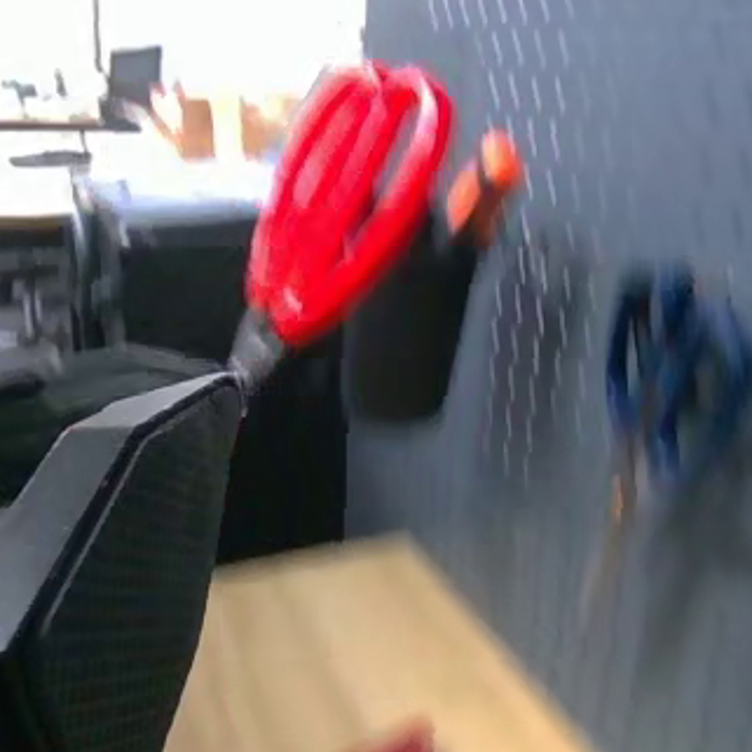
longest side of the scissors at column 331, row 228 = 3.5 inches
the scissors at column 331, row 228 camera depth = 10.6 inches
